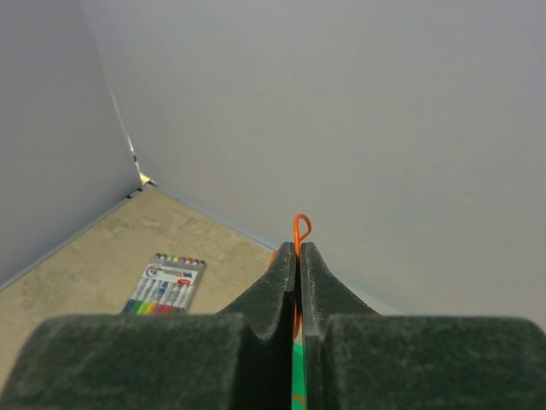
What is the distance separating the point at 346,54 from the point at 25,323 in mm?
630

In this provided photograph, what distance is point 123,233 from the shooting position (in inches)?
29.48

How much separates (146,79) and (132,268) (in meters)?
0.330

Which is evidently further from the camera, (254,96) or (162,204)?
(162,204)

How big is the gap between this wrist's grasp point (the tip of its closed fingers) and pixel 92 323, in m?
0.117

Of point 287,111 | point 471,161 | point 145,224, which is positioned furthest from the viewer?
point 145,224

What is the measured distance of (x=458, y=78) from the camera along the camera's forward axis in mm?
334

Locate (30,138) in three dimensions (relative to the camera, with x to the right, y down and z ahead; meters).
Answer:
(-0.408, -0.111, 0.655)

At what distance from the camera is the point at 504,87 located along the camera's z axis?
0.314 m

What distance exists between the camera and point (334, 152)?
18.97 inches

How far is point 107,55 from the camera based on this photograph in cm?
66.9

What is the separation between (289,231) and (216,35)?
1.080 feet

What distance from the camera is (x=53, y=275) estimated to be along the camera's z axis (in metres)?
0.683

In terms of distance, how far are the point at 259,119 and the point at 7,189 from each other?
0.458m

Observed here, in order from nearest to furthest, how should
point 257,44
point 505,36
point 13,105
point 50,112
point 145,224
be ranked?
1. point 505,36
2. point 257,44
3. point 13,105
4. point 50,112
5. point 145,224

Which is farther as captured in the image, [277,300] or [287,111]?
[287,111]

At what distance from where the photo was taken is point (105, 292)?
65.3 centimetres

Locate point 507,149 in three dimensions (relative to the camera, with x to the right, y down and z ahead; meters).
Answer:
(0.229, -0.055, 0.344)

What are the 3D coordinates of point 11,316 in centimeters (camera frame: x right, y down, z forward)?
(-42.2, 18.0, 62.6)

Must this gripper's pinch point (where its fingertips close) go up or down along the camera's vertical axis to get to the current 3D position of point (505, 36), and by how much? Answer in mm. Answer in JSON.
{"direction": "up", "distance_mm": 158}

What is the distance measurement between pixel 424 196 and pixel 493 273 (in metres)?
0.134

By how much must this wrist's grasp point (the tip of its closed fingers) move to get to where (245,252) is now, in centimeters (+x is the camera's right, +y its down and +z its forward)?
(-6.1, 7.2, 55.9)

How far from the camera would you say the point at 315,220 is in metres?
0.592

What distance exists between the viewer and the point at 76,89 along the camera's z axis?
68.3 centimetres

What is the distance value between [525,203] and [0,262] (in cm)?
82.8

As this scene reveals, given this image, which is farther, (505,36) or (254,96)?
(254,96)

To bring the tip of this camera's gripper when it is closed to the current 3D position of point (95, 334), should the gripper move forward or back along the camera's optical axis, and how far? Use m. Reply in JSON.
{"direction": "back", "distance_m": 0.115}
